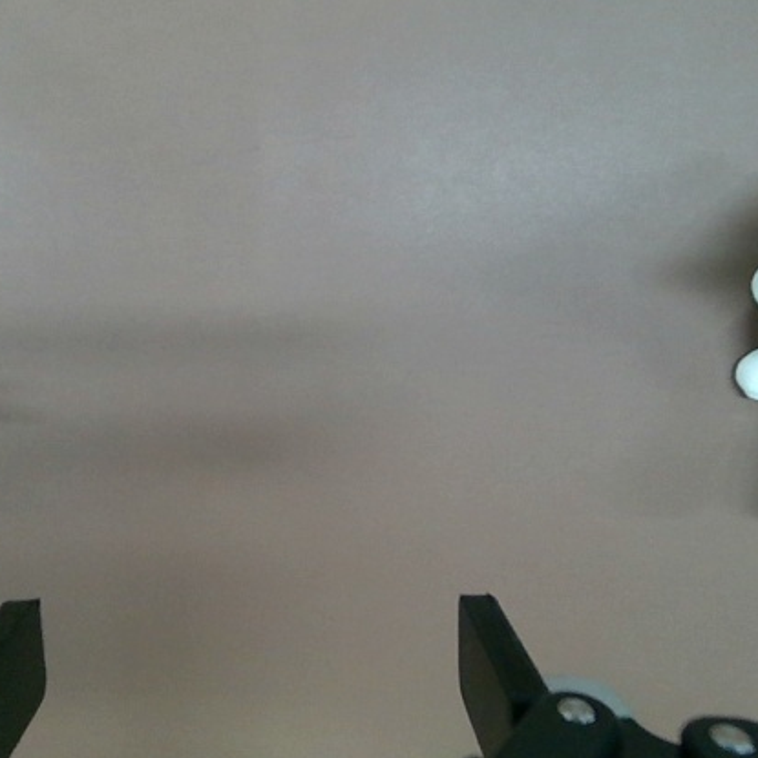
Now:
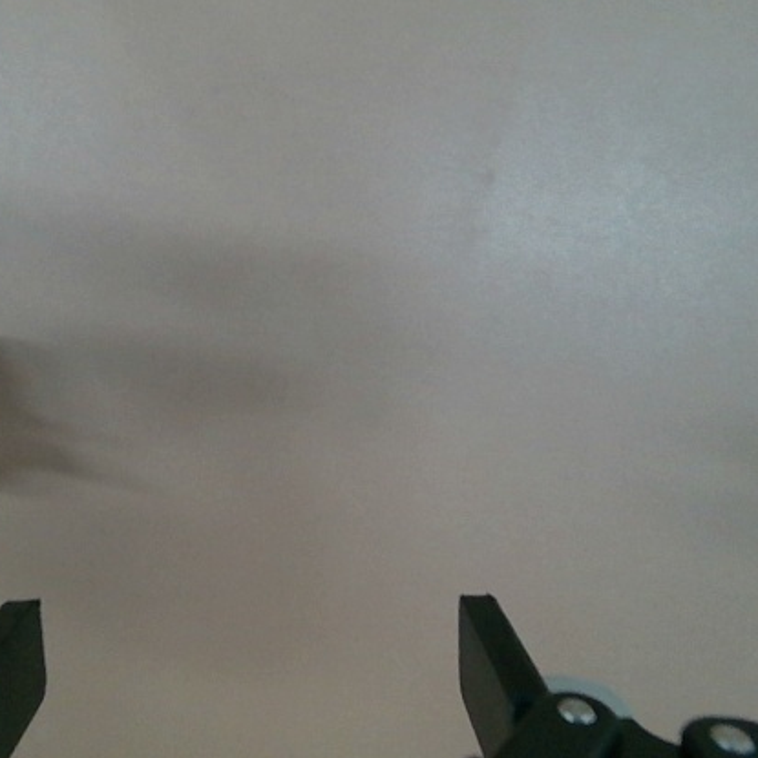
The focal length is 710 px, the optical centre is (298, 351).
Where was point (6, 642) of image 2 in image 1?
on the gripper
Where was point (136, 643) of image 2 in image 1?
[62, 554]
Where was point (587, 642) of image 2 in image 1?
[420, 470]
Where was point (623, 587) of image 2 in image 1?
[437, 417]
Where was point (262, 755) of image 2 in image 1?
[185, 629]
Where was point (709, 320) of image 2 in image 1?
[447, 184]
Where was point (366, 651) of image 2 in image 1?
[247, 518]
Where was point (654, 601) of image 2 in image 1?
[464, 424]
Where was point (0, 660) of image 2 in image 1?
on the gripper
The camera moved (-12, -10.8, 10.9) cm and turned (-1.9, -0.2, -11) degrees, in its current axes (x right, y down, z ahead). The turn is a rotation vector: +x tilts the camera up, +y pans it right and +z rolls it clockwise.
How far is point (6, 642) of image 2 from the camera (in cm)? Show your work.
Same point in image 1: it moves with the camera, so can't triangulate
Depth by eye ≈ 13.0 cm
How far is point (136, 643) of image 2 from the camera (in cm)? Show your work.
Same point in image 1: (62, 554)
Lens distortion: small
Without the rotation = (62, 554) rotated by (1.9, 0.2, 11) degrees = (35, 481)
Parallax in y = 481 − 643 = -162 px
Pixels from centre = 481 − 351 = 130 px
Depth = (focal length × move down − pixels from centre × move ahead) ÷ parallax = (710 × (-10.8) − 130 × 10.9) ÷ (-162) = (-7668 − 1417) ÷ (-162) = -9085 ÷ (-162) = 56.1 cm
